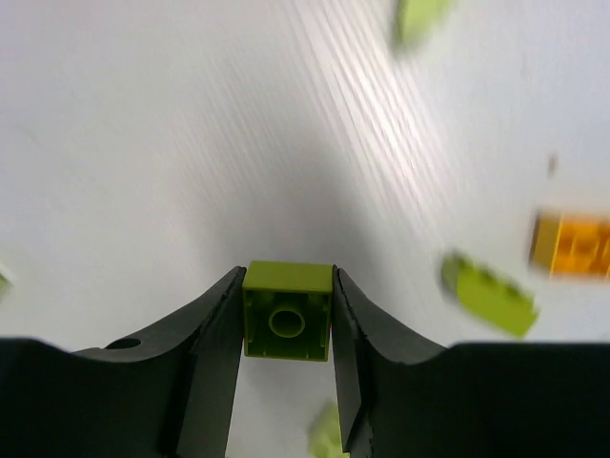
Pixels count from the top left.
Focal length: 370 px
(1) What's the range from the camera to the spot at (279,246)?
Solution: The spot at (279,246) sits about 0.230 m away.
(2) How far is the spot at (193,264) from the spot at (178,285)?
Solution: ~0.018 m
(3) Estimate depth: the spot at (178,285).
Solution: The spot at (178,285) sits about 0.243 m away.
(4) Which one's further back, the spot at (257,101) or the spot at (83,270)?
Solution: The spot at (83,270) is the farther one.
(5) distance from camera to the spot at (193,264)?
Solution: 0.239 m from the camera.
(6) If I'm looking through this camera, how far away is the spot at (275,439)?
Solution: The camera is 0.261 m from the spot at (275,439).
